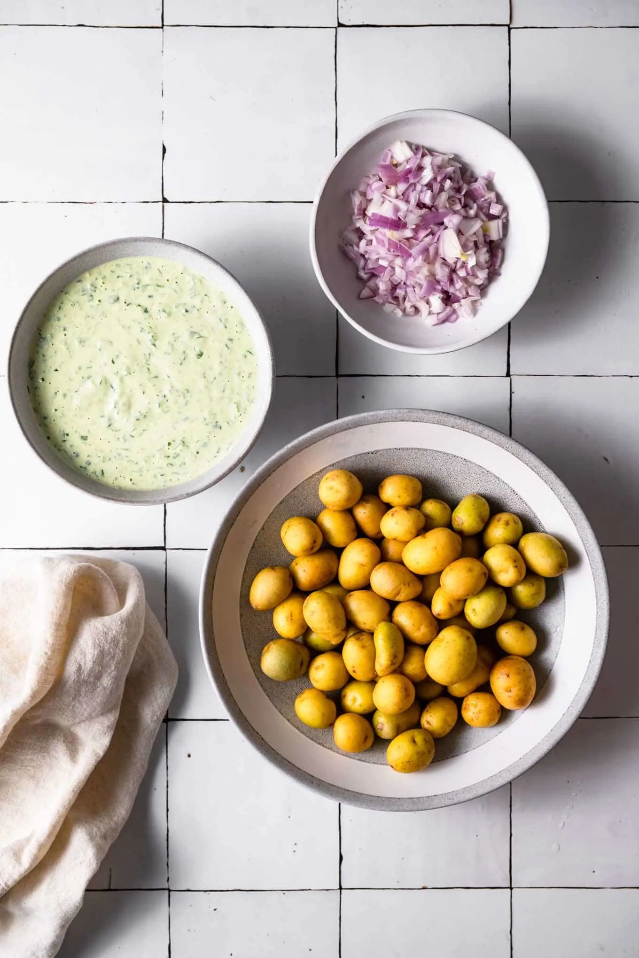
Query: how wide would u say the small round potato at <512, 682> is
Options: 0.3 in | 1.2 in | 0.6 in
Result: 1.2 in
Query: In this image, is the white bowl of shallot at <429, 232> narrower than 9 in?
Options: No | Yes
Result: Yes
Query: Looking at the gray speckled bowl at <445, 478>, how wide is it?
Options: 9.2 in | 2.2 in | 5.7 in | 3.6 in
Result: 9.2 in
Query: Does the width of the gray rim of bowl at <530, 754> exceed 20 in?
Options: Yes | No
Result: No
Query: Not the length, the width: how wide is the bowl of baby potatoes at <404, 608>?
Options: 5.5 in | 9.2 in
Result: 9.2 in
